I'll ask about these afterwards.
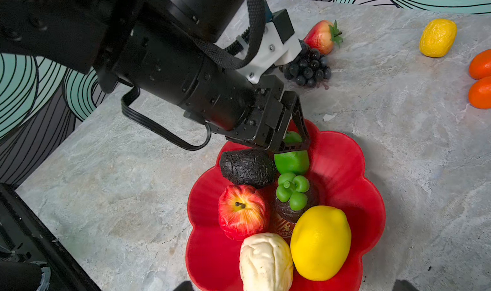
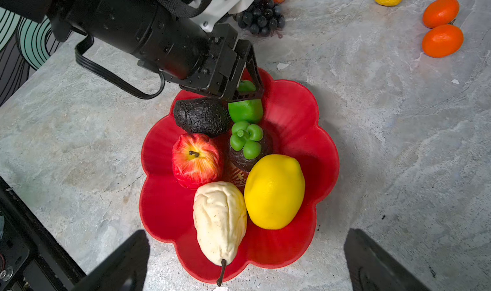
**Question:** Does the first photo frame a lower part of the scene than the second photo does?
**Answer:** No.

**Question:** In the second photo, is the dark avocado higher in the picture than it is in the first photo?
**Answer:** Yes.

